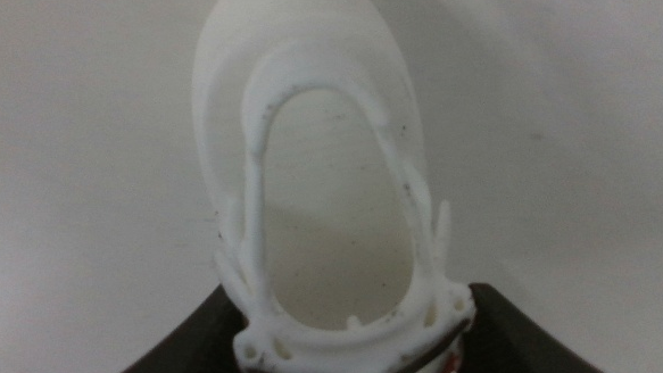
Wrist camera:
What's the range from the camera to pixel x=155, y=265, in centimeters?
14
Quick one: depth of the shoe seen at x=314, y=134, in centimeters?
13
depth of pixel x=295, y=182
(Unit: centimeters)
13
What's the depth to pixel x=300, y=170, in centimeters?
13
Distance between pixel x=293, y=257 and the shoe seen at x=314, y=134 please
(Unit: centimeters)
3
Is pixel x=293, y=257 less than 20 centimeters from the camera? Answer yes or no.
yes
